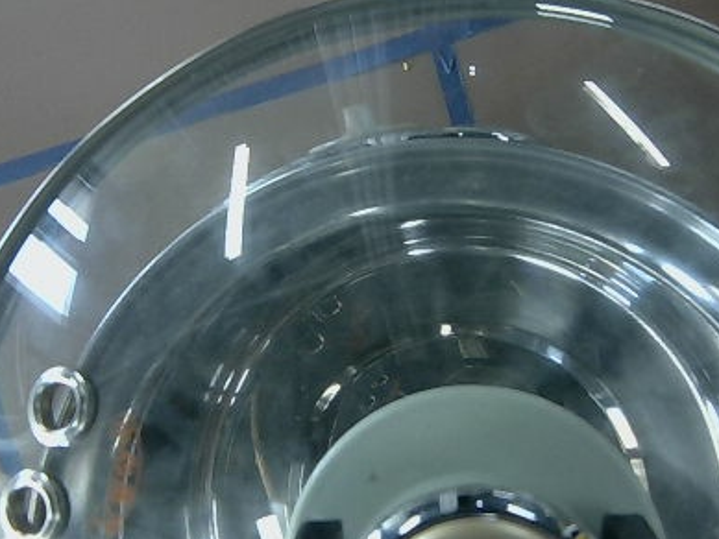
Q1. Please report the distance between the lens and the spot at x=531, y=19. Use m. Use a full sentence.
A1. In camera coordinates, the spot at x=531, y=19 has a depth of 0.196 m.

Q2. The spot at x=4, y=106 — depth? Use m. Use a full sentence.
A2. In camera coordinates, the spot at x=4, y=106 has a depth of 0.405 m.

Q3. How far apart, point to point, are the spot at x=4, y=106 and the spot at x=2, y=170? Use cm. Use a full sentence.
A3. The straight-line distance between the spot at x=4, y=106 and the spot at x=2, y=170 is 3.0 cm.

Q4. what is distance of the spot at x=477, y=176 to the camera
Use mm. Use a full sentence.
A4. The spot at x=477, y=176 has a depth from the camera of 203 mm.

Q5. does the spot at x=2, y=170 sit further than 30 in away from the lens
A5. no

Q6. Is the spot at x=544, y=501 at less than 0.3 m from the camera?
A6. yes

